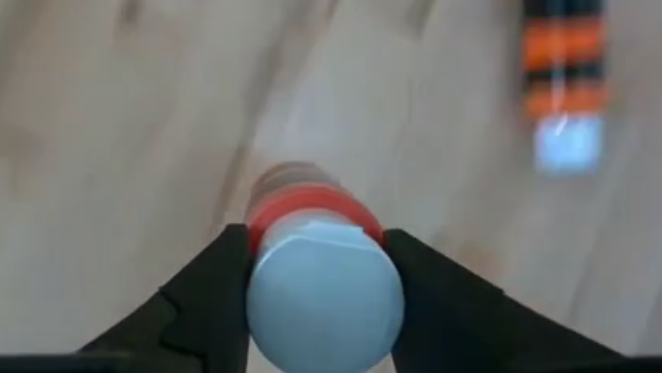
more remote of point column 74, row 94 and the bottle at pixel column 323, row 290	Point column 74, row 94.
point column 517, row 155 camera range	269 mm.
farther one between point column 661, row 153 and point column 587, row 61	Point column 661, row 153.
